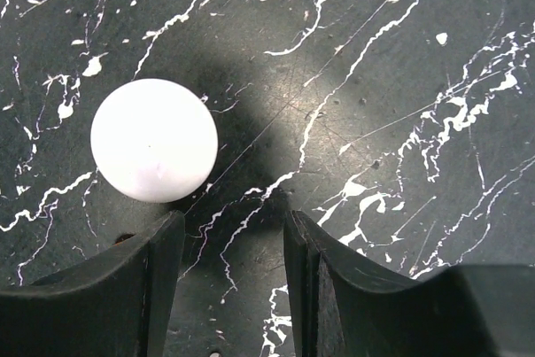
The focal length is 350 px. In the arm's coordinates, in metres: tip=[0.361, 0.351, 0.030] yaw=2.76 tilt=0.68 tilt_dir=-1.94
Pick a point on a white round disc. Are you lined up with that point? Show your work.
White round disc: at (154, 136)
Spot straight below the gripper: (234, 209)
Offset right in the picture ≈ -0.030 m
Offset up in the picture ≈ 0.035 m
Picture right, in the arm's axes = (cos(yaw), sin(yaw)) = (cos(2.76), sin(2.76)) = (-0.928, 0.372)
Picture up, in the arm's axes = (-sin(yaw), cos(yaw)) = (-0.372, -0.928)
Move = offset right × picture right + offset up × picture up = -0.030 × (-0.928, 0.372) + 0.035 × (-0.372, -0.928) = (0.015, -0.044) m
Target = tip + move = (0.361, 0.351) + (0.015, -0.044) = (0.376, 0.307) m
Distance to move = √(0.015² + (-0.044)²) = 0.046 m
Lined up (within 0.02 m)? 0.046 ≥ 0.02, so no
